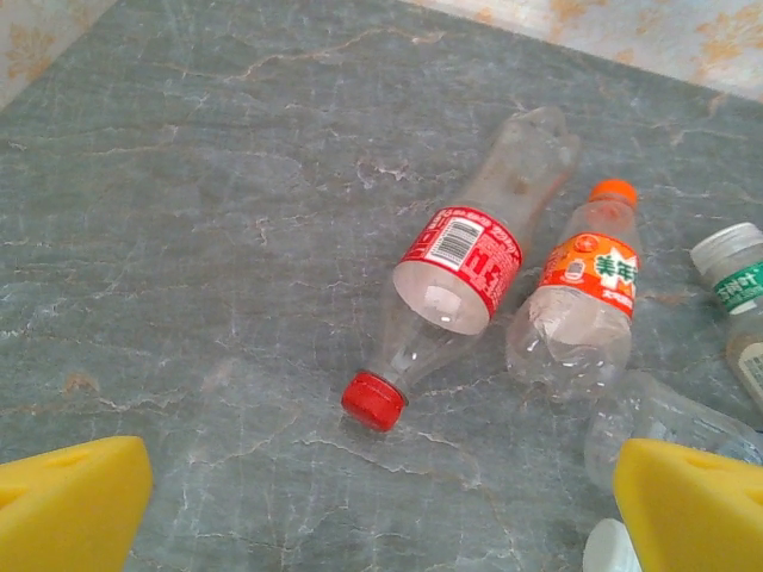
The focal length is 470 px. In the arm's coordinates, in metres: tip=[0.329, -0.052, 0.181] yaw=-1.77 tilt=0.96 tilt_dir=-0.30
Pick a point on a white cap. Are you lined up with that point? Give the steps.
White cap: at (608, 553)
Spot straight below the gripper: (340, 512)
Offset right in the image ~ 0.120 m
Offset up in the image ~ -0.019 m
Image right, in the arm's axes = (cos(yaw), sin(yaw)) = (cos(-1.77), sin(-1.77)) = (-0.198, -0.980)
Image up, in the arm's axes = (-sin(yaw), cos(yaw)) = (0.980, -0.198)
Move = offset right * image right + offset up * image up = 0.120 * (-0.198, -0.980) + (-0.019) * (0.980, -0.198) = (-0.042, -0.114) m
Goal = tip + move = (0.329, -0.052) + (-0.042, -0.114) = (0.287, -0.166) m
Length of the move = sqrt((-0.042)**2 + (-0.114)**2) = 0.121 m
Lined up (within 0.02 m)? 0.121 >= 0.02, so no
